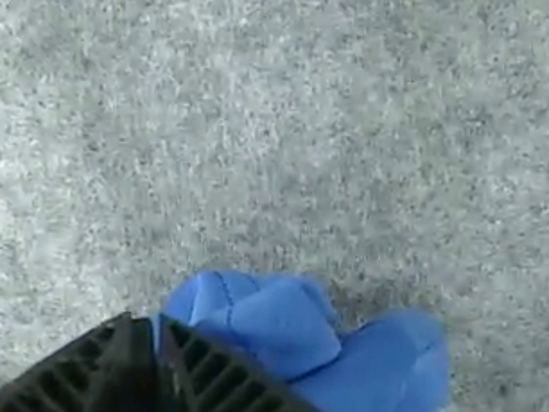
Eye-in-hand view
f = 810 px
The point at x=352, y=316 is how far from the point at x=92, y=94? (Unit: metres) 0.087
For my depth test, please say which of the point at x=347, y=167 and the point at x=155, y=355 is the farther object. point at x=347, y=167
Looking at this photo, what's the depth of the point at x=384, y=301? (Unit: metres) 0.207
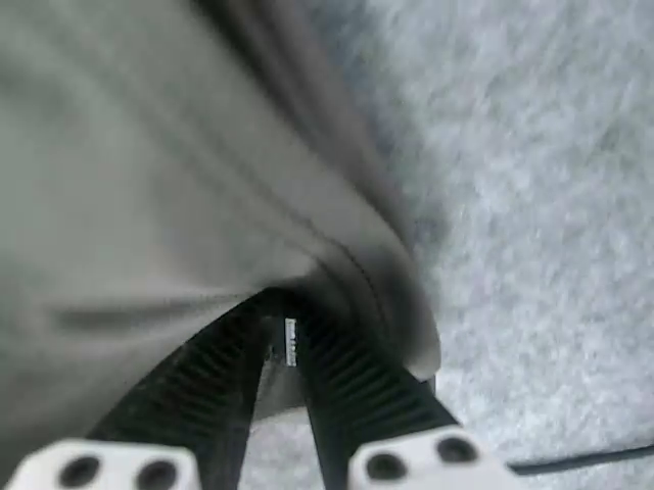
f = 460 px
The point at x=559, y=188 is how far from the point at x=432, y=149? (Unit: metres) 0.034
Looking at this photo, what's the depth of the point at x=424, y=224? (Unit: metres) 0.124
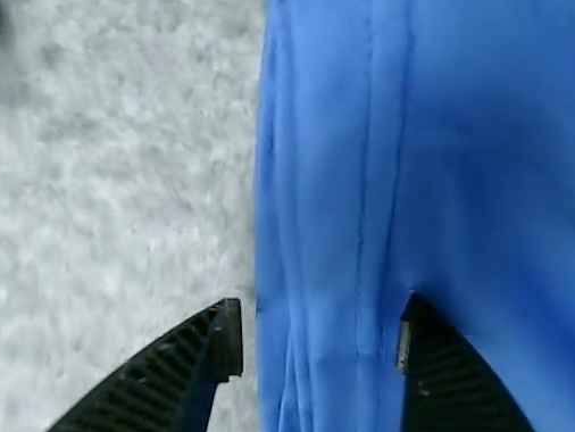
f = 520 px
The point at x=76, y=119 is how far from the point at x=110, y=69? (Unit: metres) 0.013
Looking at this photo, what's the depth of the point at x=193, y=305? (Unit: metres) 0.133
